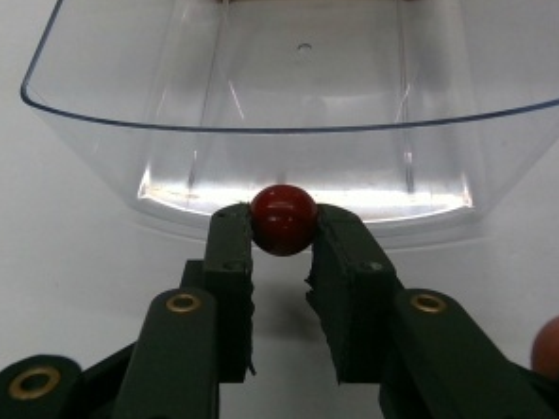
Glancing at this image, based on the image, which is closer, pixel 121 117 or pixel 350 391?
pixel 350 391

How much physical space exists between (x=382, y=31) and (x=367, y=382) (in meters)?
0.161

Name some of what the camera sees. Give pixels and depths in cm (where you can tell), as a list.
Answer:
- clear plastic drawer (84, 108)
- small red knob (284, 217): 10.1 cm

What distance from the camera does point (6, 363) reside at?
0.118 meters

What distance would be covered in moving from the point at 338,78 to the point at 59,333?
143 millimetres

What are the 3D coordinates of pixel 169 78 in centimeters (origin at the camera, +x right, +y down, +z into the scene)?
(-5.1, -6.1, 18.7)

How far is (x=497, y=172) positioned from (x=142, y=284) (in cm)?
12.3

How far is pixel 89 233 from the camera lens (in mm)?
142

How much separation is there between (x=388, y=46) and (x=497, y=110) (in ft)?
0.182

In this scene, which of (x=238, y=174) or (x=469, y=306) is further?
(x=238, y=174)

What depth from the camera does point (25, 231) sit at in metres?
0.145

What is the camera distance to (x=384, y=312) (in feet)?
0.259

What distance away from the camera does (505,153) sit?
145 mm

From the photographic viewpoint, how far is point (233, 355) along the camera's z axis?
7.9cm

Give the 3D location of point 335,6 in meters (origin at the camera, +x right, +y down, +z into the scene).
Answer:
(0.027, -0.101, 0.206)

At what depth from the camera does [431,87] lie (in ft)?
0.552

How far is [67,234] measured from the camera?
14.2 centimetres

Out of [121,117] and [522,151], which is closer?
[522,151]
